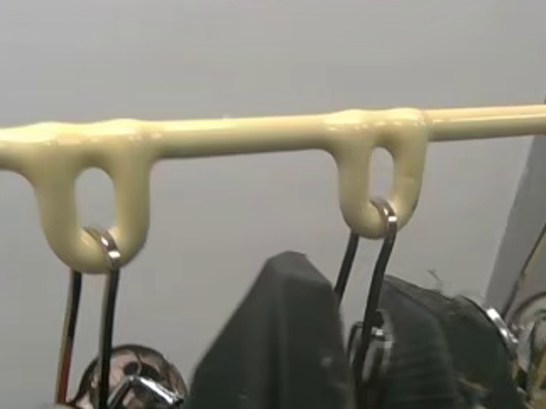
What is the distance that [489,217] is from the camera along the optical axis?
3.207 feet

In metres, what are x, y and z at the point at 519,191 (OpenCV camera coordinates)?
(0.369, -0.019, 0.984)

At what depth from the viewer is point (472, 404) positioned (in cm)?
7.0

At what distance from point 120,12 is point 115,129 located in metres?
0.69

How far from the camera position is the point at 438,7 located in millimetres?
866

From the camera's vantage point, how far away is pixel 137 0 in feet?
2.48

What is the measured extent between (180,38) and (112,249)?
700 millimetres

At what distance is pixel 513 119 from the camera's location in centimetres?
14.4

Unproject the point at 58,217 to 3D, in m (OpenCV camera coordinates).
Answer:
(-0.033, 0.002, 0.103)

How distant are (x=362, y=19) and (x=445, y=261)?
37.0 cm

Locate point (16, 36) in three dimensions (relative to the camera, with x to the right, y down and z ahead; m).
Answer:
(-0.276, -0.179, 0.728)

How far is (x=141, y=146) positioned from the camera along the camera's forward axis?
105mm

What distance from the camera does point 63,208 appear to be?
4.06 inches

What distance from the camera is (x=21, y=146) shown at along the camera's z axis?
0.319 ft

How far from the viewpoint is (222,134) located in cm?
11.8
